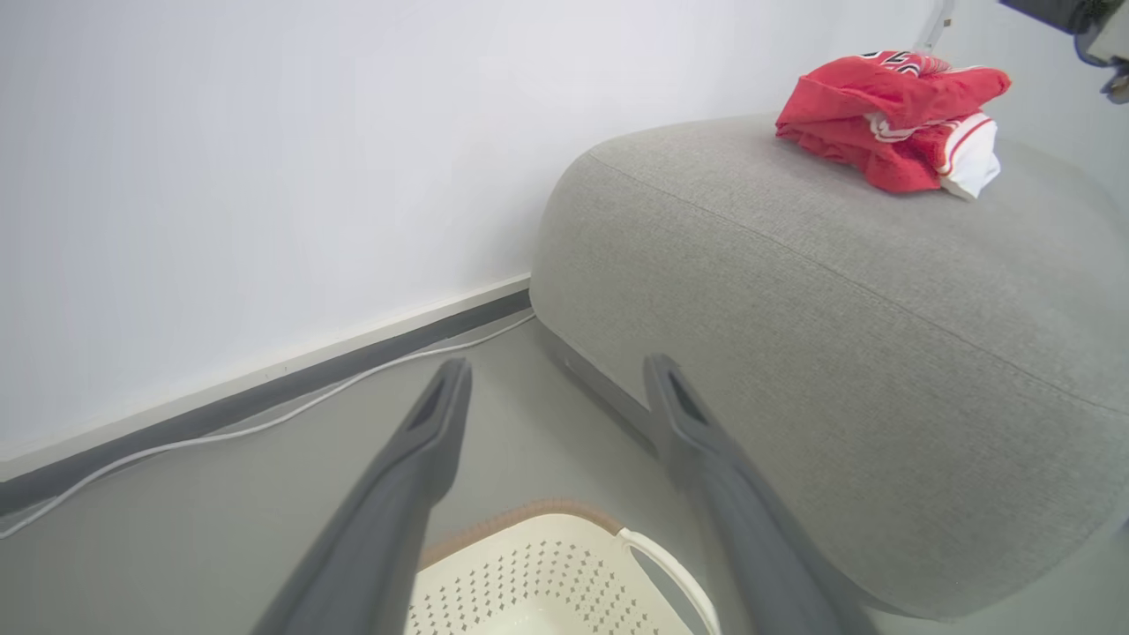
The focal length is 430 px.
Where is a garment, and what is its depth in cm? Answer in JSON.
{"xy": [884, 113], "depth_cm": 34.3}
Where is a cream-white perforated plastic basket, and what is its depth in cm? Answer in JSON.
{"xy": [539, 574], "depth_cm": 39.1}
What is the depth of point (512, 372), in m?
0.66
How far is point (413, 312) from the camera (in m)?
0.63
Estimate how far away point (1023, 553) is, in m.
0.27
